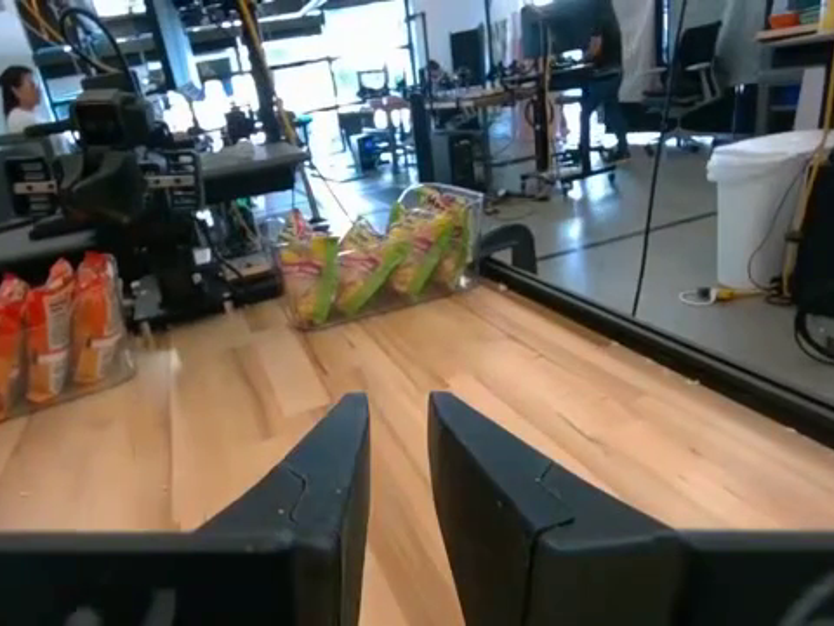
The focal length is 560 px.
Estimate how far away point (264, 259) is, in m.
0.876
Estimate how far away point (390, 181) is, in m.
4.772
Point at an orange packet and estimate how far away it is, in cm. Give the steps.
Pixel: (51, 296)
Opposite edges: (43, 401), (52, 267)
Apparent size = sqrt((52 - 43)**2 + (401 - 267)**2) = 134 px
True size ~ 14.5 cm
Depth = focal length * true size / apparent size = 560 * 14.5 / 134 = 60.6 cm
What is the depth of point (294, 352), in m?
0.594
